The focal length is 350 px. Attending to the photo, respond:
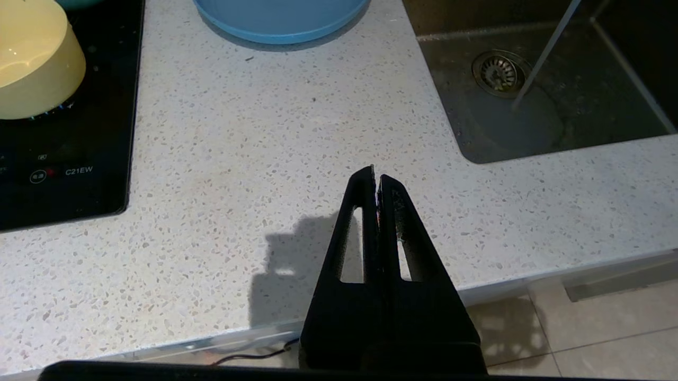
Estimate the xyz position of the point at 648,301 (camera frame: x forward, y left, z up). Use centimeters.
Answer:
(104.9, -94.6, -33.1)

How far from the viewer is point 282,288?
0.808 feet

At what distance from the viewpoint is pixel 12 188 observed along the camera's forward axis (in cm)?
26.5

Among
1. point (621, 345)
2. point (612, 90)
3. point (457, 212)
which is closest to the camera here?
point (457, 212)

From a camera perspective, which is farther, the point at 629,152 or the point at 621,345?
the point at 621,345

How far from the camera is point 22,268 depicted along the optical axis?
0.24m

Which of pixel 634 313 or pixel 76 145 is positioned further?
pixel 634 313

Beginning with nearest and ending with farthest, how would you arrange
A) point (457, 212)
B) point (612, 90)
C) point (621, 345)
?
point (457, 212)
point (612, 90)
point (621, 345)

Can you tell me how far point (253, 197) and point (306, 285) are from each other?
81mm

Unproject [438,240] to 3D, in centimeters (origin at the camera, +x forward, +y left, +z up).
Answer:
(26.6, -7.6, -3.6)

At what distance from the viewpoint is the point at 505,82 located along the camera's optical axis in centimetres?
60.7

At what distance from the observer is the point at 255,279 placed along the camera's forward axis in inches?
9.77

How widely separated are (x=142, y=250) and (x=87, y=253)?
4.0cm

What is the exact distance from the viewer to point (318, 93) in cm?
32.1

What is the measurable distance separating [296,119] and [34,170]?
0.703 ft

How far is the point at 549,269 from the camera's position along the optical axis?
0.855 feet

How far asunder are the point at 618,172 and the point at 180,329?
14.80 inches

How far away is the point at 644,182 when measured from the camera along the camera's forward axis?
0.30 meters

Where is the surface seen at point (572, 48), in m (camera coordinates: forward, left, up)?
(0.640, -0.435, 0.273)

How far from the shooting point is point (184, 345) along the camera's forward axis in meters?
0.23

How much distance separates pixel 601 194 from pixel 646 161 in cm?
6.3

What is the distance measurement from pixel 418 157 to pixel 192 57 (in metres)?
0.23

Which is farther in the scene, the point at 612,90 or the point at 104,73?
the point at 612,90
